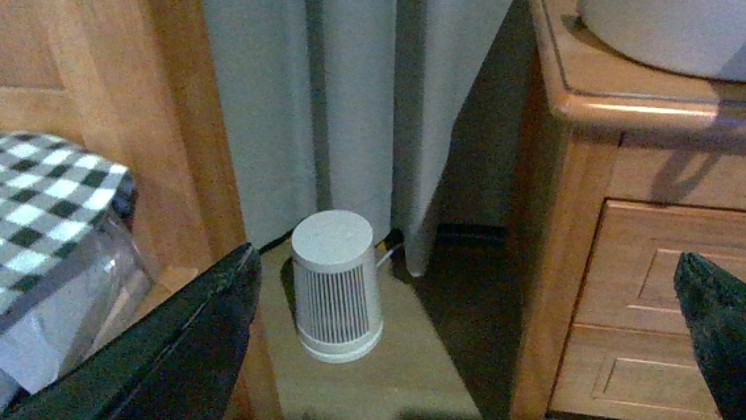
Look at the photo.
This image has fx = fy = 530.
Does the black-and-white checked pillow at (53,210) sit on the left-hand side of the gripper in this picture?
Yes.
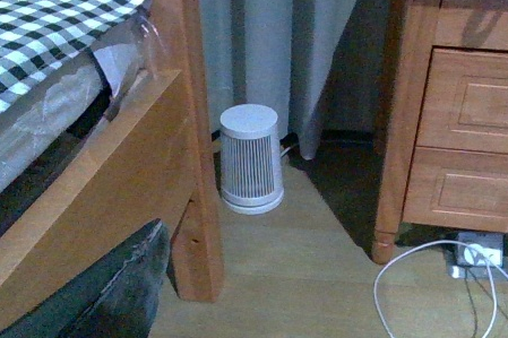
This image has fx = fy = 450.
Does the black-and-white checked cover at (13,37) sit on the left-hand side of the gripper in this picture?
Yes.
